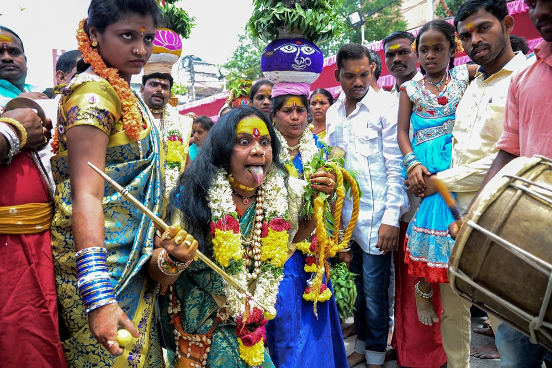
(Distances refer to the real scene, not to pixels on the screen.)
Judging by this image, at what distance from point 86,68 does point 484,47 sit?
8.85 ft

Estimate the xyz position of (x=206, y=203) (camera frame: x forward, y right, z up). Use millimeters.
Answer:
(2701, -416, -119)

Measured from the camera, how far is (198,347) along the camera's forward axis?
2611 millimetres

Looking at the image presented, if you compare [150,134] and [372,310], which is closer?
[150,134]

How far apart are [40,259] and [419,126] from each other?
112 inches

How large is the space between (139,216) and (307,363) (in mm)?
1639

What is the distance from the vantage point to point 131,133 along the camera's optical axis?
2.06m

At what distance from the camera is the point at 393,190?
12.8ft

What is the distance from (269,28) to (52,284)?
2769 millimetres

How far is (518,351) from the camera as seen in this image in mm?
2465

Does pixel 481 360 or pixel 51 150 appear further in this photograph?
pixel 481 360

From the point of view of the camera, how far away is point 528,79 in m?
2.24

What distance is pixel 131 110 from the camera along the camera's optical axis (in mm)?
2092

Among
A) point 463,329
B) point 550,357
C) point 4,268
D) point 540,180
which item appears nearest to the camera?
point 540,180

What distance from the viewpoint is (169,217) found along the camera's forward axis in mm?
2625

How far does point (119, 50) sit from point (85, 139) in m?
0.48

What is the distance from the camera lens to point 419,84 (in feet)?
12.2

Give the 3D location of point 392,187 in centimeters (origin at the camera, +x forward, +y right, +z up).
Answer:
(392, 101, -3)

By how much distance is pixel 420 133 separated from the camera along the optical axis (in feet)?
11.9

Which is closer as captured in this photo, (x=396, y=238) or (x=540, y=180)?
(x=540, y=180)

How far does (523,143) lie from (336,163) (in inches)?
42.6

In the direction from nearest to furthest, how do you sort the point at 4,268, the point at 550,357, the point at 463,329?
1. the point at 4,268
2. the point at 550,357
3. the point at 463,329

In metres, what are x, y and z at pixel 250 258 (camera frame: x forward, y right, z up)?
(2.79, -0.16, -0.46)
